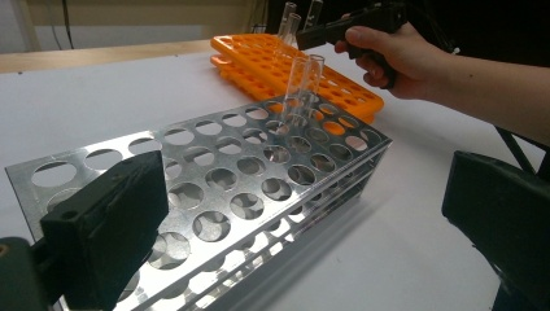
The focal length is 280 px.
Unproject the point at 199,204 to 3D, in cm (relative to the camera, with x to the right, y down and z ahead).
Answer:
(-4.0, 2.6, 14.9)

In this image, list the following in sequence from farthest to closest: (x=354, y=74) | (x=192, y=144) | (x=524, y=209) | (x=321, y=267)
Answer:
(x=354, y=74), (x=321, y=267), (x=192, y=144), (x=524, y=209)

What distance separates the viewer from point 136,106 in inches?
12.86

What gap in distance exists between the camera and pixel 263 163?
0.184 meters

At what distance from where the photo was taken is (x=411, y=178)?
1.100 ft

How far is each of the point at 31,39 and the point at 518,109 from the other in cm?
169.0

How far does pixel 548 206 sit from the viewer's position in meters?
0.063

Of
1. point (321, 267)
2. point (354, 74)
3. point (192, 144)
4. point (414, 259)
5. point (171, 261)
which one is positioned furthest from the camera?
point (354, 74)

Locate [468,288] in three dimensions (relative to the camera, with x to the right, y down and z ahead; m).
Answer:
(0.161, 0.110, 0.232)

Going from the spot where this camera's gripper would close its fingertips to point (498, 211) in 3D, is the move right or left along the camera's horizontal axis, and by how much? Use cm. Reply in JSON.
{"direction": "right", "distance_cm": 4.9}

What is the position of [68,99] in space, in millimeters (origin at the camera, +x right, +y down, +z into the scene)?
(-230, -63, 310)

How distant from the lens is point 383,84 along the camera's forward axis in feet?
1.298

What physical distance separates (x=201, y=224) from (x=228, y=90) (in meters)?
0.294

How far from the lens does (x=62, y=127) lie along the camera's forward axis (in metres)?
0.274

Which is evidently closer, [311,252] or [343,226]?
[311,252]

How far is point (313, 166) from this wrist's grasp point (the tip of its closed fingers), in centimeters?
8.3

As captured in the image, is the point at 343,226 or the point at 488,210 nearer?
the point at 488,210

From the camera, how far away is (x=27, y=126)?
0.869 feet

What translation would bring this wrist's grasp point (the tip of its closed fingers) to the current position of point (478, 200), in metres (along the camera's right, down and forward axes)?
(0.048, 0.011, -0.032)

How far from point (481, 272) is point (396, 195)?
0.324 feet

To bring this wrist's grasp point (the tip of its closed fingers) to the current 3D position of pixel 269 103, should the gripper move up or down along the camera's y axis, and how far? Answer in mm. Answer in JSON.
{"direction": "up", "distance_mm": 48}

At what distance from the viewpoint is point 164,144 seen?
17.8 centimetres

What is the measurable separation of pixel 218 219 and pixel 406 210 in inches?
8.70

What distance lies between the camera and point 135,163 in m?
0.077

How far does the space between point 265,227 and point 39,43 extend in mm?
1598

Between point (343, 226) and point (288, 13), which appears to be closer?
point (343, 226)

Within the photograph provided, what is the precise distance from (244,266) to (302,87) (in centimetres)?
16.3
